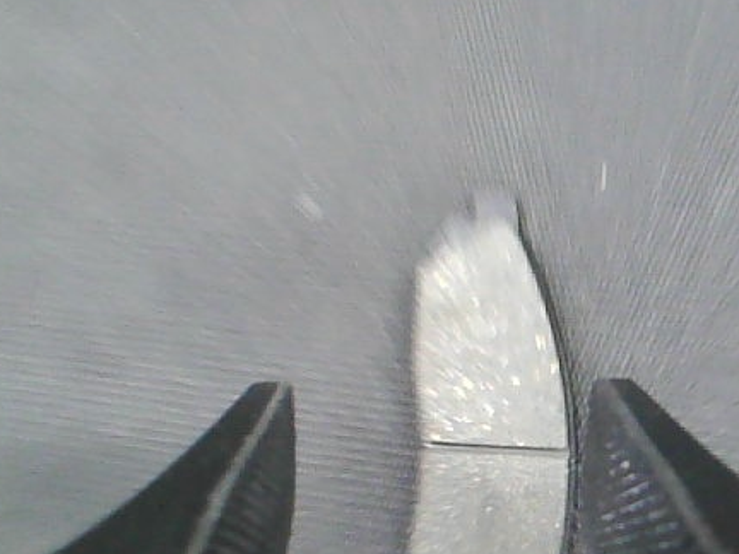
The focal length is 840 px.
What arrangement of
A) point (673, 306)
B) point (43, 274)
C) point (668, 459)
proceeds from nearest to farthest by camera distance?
point (668, 459) < point (673, 306) < point (43, 274)

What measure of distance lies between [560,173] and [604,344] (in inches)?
1.65

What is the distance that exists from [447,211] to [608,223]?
3.9 centimetres

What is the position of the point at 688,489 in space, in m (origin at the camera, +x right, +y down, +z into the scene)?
(0.032, 0.022, 0.086)

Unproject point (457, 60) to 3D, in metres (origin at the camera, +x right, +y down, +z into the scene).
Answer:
(0.022, -0.055, 0.209)

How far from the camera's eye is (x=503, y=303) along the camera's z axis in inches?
7.85

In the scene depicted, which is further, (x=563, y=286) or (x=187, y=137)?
(x=187, y=137)

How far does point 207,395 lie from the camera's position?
8.72 inches

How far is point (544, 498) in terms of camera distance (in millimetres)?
191

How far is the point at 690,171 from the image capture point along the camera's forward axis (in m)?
0.191

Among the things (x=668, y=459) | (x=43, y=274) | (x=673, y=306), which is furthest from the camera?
(x=43, y=274)

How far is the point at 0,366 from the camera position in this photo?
0.239 m

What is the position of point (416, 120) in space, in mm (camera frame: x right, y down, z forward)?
(12, -40, 211)

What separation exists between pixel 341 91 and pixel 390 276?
50 millimetres

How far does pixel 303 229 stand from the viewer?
8.56 inches

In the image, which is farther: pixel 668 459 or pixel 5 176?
pixel 5 176

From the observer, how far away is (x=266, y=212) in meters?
0.221

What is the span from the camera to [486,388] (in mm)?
199

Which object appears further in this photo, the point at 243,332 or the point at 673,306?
the point at 243,332

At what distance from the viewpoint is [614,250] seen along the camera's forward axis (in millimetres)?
194

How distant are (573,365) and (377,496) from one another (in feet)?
0.186

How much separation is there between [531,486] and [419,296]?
0.051 m

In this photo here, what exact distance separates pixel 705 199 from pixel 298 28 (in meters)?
0.112
